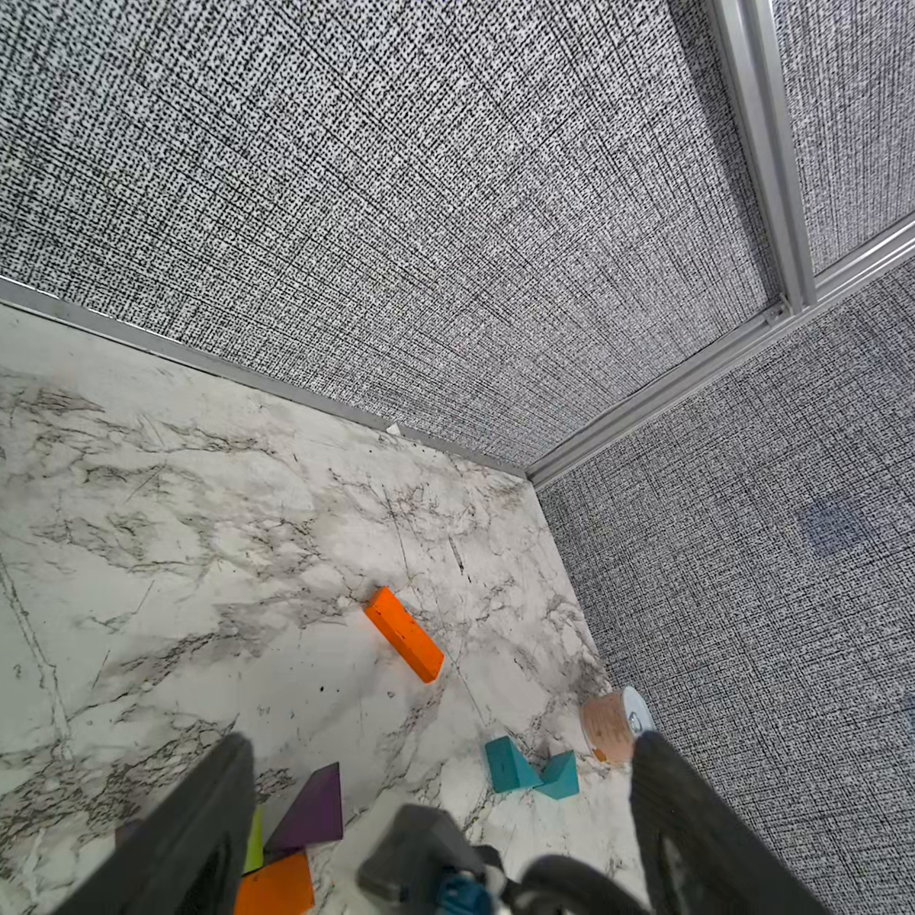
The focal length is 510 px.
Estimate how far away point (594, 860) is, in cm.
52.7
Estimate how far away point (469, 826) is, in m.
0.428
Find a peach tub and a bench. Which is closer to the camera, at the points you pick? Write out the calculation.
Peach tub: pixel (607, 727), depth ≈ 60.8 cm
Bench: pixel (2, 556), depth ≈ 27.7 cm
Comparison: 27.7 < 60.8
Closer to the camera: bench
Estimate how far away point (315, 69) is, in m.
0.338
